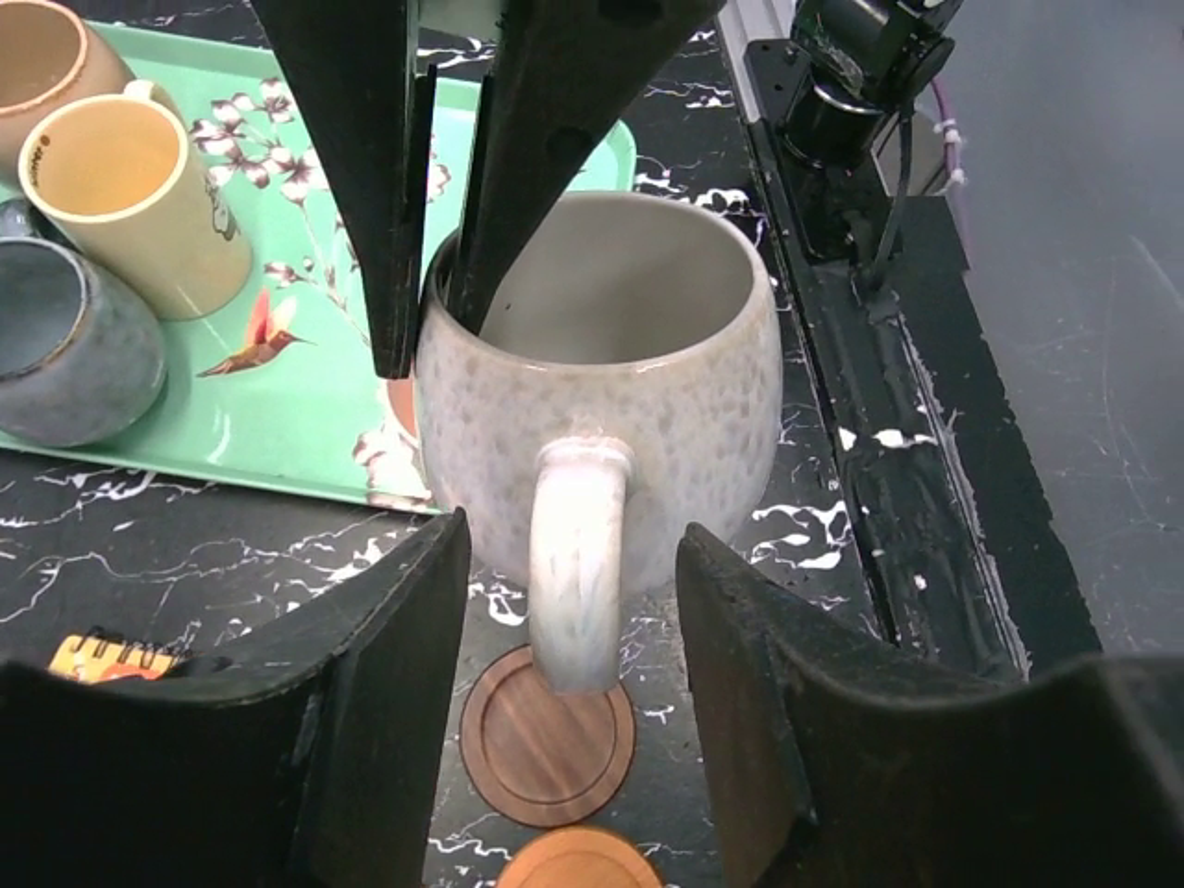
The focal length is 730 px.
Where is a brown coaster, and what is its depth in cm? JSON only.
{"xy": [548, 757], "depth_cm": 36.6}
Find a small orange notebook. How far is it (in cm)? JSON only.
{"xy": [87, 657], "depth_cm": 36.1}
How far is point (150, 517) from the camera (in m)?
0.40
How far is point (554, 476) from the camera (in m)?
0.13
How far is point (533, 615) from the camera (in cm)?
12.6
